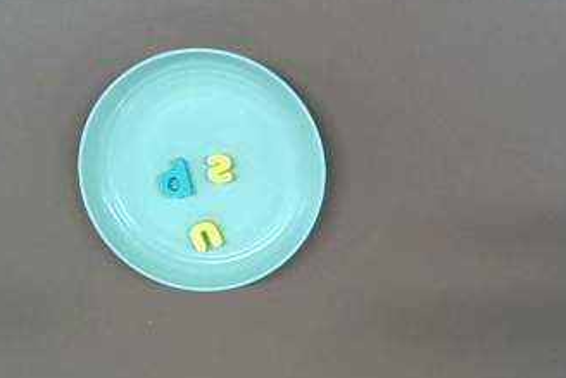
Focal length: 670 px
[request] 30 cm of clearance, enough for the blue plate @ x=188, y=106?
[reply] Yes
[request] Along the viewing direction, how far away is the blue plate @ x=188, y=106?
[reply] 54.2 cm
